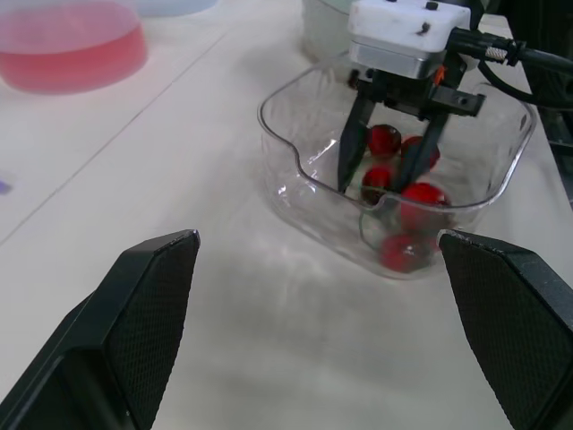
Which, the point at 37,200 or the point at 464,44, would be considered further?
the point at 37,200

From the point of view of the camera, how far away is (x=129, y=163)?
0.985 ft

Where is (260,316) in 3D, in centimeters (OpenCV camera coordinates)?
(-1.5, 5.9, 20.7)

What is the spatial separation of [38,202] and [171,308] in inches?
9.81

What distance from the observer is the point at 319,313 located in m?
0.210

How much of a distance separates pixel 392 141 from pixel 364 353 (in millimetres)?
172

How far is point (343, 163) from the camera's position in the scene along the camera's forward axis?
266 millimetres

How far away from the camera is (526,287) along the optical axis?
0.215ft

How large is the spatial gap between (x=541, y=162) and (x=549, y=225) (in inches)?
3.33

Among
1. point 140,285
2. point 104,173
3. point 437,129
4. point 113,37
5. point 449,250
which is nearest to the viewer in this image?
point 140,285

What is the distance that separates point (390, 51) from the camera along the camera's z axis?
15.5cm

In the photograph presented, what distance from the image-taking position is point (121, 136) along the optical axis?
0.327 m

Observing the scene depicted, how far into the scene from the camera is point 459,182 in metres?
0.291

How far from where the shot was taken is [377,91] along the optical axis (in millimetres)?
228

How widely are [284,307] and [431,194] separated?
0.120m

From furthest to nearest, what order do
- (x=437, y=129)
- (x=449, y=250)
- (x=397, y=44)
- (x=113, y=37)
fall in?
(x=113, y=37) > (x=437, y=129) > (x=397, y=44) > (x=449, y=250)

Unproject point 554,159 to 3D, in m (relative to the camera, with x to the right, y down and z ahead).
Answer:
(0.251, -0.053, 0.325)

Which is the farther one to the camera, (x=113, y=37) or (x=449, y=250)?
(x=113, y=37)

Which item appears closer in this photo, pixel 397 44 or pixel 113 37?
pixel 397 44

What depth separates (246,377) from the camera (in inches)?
7.13

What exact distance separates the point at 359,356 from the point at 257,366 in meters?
0.056

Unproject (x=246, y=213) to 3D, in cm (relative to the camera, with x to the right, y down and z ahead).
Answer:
(-3.0, -0.2, 26.3)

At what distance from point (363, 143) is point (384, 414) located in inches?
7.00
